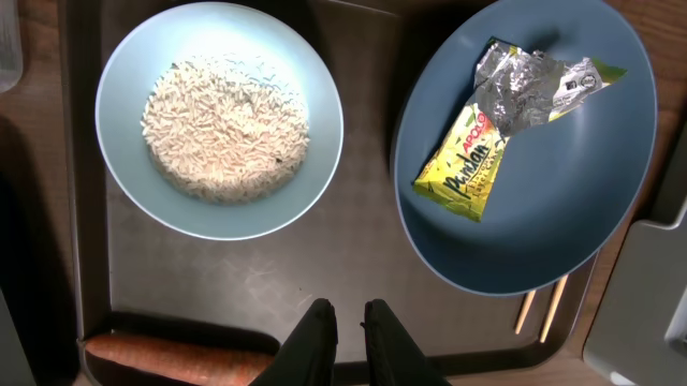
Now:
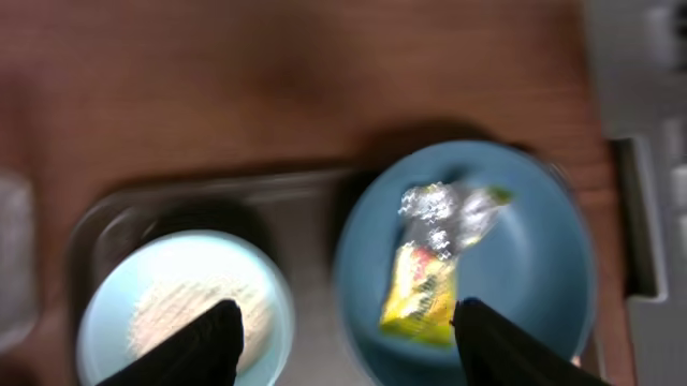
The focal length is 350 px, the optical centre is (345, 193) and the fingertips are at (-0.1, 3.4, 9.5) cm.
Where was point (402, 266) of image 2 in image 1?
[457, 127]
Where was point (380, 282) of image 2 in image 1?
[432, 138]
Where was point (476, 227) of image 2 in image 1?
[558, 102]
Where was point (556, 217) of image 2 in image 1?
[636, 118]
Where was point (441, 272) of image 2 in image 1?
[493, 146]
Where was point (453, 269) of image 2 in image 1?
[503, 147]
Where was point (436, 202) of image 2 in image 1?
[515, 67]
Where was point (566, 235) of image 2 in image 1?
[635, 141]
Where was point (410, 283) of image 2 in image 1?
[458, 149]
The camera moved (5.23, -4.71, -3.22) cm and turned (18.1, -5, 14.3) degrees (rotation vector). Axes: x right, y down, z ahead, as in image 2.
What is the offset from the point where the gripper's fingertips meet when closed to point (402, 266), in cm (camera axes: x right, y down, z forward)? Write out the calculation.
In image 1: (457, 127)
Lens distortion: small
Corrected for the turn = (457, 127) rotated by (-18.1, 5, -14.3) degrees = (482, 207)
Parallax in x = 482 − 402 = 80 px
Pixels from centre = 482 − 345 = 137 px
Depth = (focal length × move right − pixels from centre × move ahead) ÷ parallax = (350 × 5.23 − 137 × (-3.22)) ÷ 80 = (1830.5 − (-441.14)) ÷ 80 = 2271.64 ÷ 80 = 28.4 cm
Right of the camera = (x − centre x) × depth ÷ focal length = (402 − 345) × 28.4 ÷ 350 = 4.6 cm
Down from the camera = (y − centre y) × depth ÷ focal length = (266 − 193) × 28.4 ÷ 350 = 5.9 cm
Offset = (right, down, depth) − fingertips = (4.6, 5.9, 28.4) − (-0.1, 3.4, 9.5) = (4.7, 2.5, 18.9) cm
Would the fingertips close on that exact spot? no
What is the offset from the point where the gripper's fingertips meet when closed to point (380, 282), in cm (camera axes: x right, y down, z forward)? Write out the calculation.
In image 1: (432, 138)
Lens distortion: small
Corrected for the turn = (432, 138) rotated by (-18.1, 5, -14.3) degrees = (461, 224)
Parallax in x = 461 − 380 = 81 px
Pixels from centre = 461 − 345 = 116 px
Depth = (focal length × move right − pixels from centre × move ahead) ÷ parallax = (350 × 5.23 − 116 × (-3.22)) ÷ 81 = (1830.5 − (-373.52)) ÷ 81 = 2204.02 ÷ 81 = 27.2 cm
Right of the camera = (x − centre x) × depth ÷ focal length = (380 − 345) × 27.2 ÷ 350 = 2.7 cm
Down from the camera = (y − centre y) × depth ÷ focal length = (282 − 193) × 27.2 ÷ 350 = 6.9 cm
Offset = (right, down, depth) − fingertips = (2.7, 6.9, 27.2) − (-0.1, 3.4, 9.5) = (2.8, 3.5, 17.7) cm
Would the fingertips close on that exact spot? no
